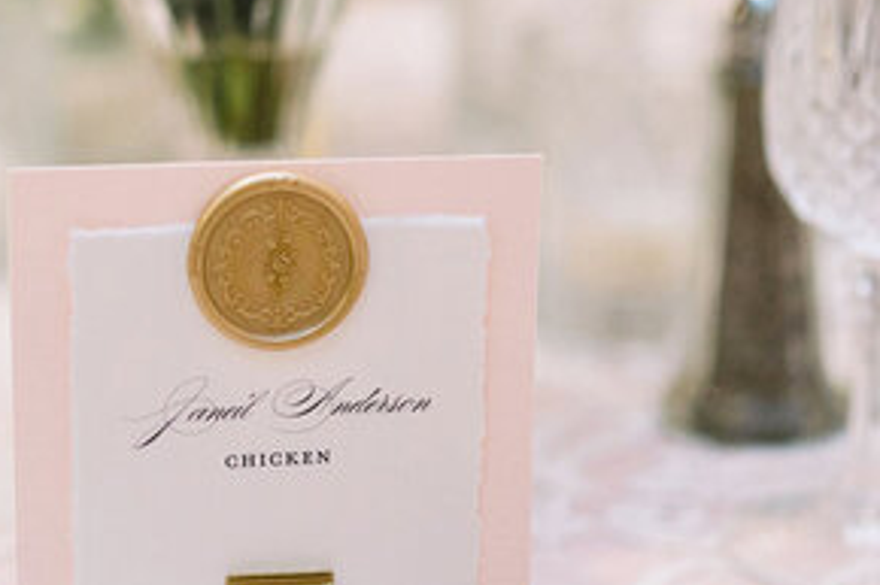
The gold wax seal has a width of 0.025 m.
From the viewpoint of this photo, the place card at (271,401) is 0.414 m away.
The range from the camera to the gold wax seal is 0.408 m.
